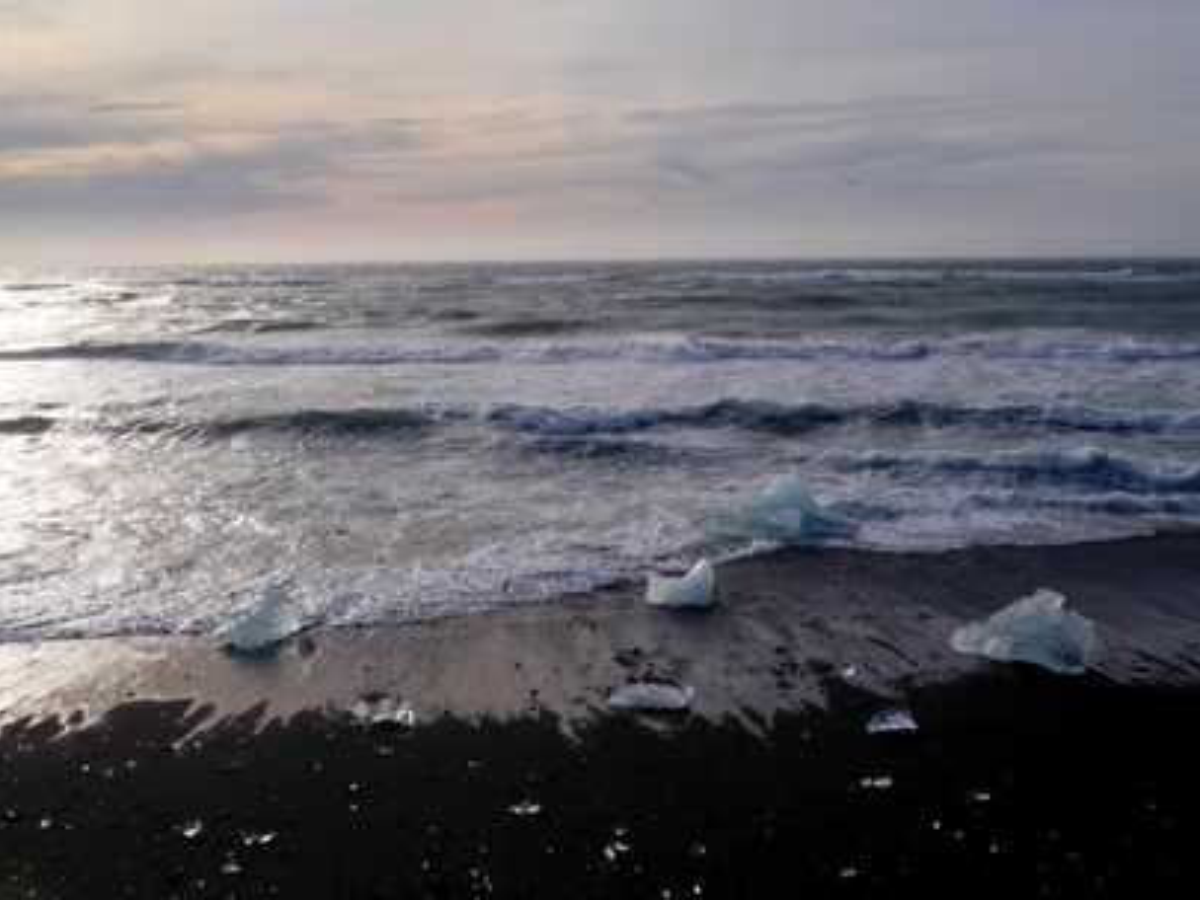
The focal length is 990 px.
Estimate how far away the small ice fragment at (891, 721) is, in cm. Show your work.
Opposite edges: (864, 725), (918, 724)
True size ≈ 31.0 cm
Apparent size = sqrt((918 - 864)^2 + (725 - 724)^2) = 54 px
Depth = focal length * true size / apparent size = 990 * 31.0 / 54 = 568.3 cm
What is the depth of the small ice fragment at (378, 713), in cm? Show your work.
Opposite edges: (347, 711), (417, 715)
True size ≈ 40.4 cm
Apparent size = sqrt((417 - 347)^2 + (715 - 711)^2) = 70 px
Depth = focal length * true size / apparent size = 990 * 40.4 / 70 = 571.4 cm
